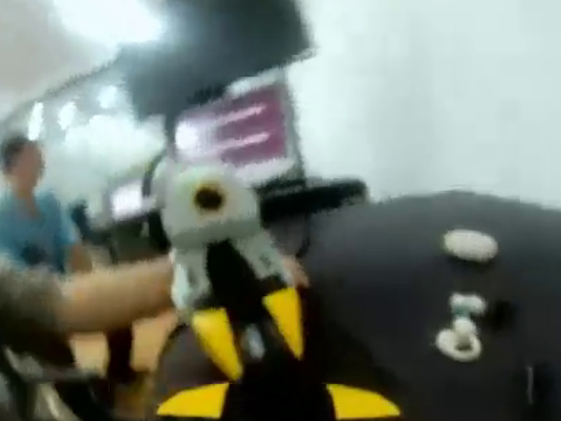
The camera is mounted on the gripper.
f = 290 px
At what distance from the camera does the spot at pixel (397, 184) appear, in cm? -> 112.8
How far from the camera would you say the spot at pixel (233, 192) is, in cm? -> 22.9
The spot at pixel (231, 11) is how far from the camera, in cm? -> 63.3
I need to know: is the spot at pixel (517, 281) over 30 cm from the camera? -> No
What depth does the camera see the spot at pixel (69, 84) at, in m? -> 2.288
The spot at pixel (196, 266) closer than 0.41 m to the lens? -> Yes
